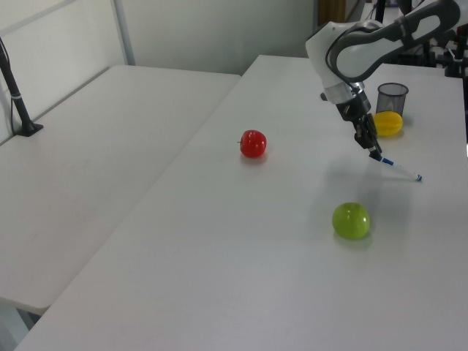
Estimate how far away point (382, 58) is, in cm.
90.5
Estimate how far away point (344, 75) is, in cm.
94.7
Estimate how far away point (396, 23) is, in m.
0.868
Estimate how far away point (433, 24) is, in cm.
84.4
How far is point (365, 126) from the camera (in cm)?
110.8
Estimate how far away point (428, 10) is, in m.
0.838
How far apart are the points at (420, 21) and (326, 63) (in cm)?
23.6
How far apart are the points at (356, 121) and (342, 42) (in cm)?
23.1
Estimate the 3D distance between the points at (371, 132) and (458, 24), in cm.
33.1
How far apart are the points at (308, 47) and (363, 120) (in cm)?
22.9
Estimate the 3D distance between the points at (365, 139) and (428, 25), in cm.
31.1
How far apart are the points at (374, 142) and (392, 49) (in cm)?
29.0
